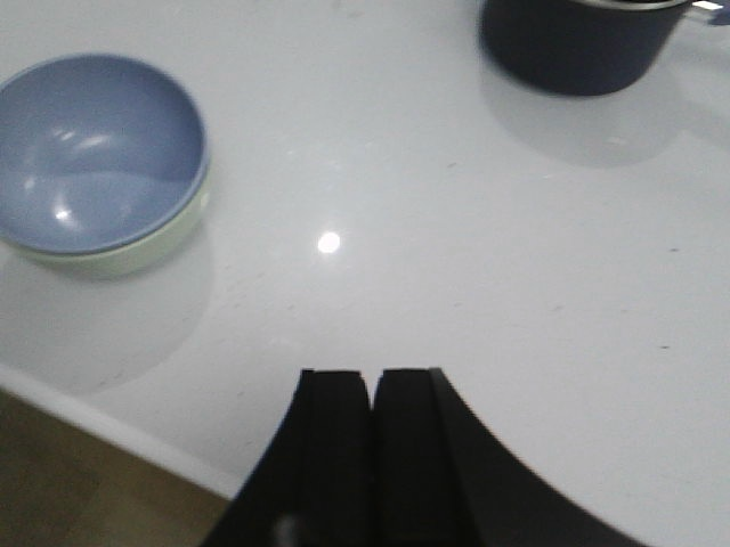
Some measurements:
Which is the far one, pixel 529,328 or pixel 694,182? pixel 694,182
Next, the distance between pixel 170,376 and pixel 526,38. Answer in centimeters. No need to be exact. 36
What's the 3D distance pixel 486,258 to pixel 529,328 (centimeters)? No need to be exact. 6
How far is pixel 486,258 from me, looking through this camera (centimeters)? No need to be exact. 37
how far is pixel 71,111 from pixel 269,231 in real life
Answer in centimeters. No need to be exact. 15
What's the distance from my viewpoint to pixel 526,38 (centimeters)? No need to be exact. 44
